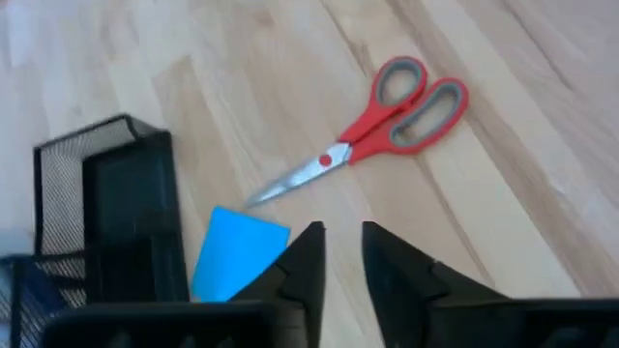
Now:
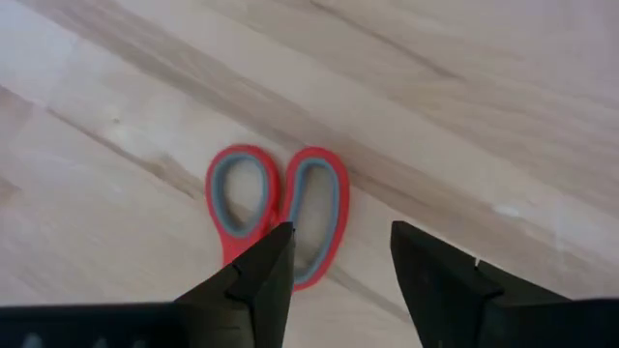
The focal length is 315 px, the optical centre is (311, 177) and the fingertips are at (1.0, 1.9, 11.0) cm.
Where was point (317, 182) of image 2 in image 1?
[443, 103]
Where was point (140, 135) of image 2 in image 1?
[357, 27]
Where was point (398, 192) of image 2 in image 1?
[490, 137]
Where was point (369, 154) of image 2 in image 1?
[486, 105]
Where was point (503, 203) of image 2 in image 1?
[555, 178]
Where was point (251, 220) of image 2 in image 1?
[391, 103]
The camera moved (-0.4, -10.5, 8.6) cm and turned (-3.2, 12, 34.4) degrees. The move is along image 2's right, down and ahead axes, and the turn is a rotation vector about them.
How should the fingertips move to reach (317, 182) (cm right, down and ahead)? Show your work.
Same point in image 1: (443, 103)
Lens distortion: small
With the camera's turn undone = (443, 103) rotated by (3.2, -12, -34.4) degrees = (310, 47)
Parallax in y = 47 - 182 = -135 px
Pixels from centre = 47 - 177 = -130 px
Depth = (focal length · move down - pixels from centre · move ahead) / parallax = (315 · (-10.5) - (-130) · 8.6) / (-135) = (-3307.5 - (-1118)) / (-135) = -2189.5 / (-135) = 16.2 cm
Right of the camera = (x - centre x) · depth / focal length = (317 - 311) · 16.2 / 315 = 0.3 cm
Down from the camera = (y - centre y) · depth / focal length = (182 - 177) · 16.2 / 315 = 0.3 cm
Offset = (right, down, depth) - fingertips = (0.3, 0.3, 16.2) - (1.0, 1.9, 11.0) = (-0.7, -1.6, 5.2) cm
If I closed now, would that point be between the fingertips? no
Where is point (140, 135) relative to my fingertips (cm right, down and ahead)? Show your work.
Same point in image 1: (357, 27)
Lens distortion: small
With the camera's turn undone = (357, 27) rotated by (3.2, -12, -34.4) degrees = (192, 22)
Parallax in y = 22 - 135 = -113 px
Pixels from centre = 22 - 177 = -155 px
Depth = (focal length · move down - pixels from centre · move ahead) / parallax = (315 · (-10.5) - (-155) · 8.6) / (-113) = (-3307.5 - (-1333)) / (-113) = -1974.5 / (-113) = 17.5 cm
Right of the camera = (x - centre x) · depth / focal length = (140 - 311) · 17.5 / 315 = -9.5 cm
Down from the camera = (y - centre y) · depth / focal length = (135 - 177) · 17.5 / 315 = -2.3 cm
Offset = (right, down, depth) - fingertips = (-9.5, -2.3, 17.5) - (1.0, 1.9, 11.0) = (-10.5, -4.2, 6.5) cm
If I closed now, would that point be between the fingertips? no
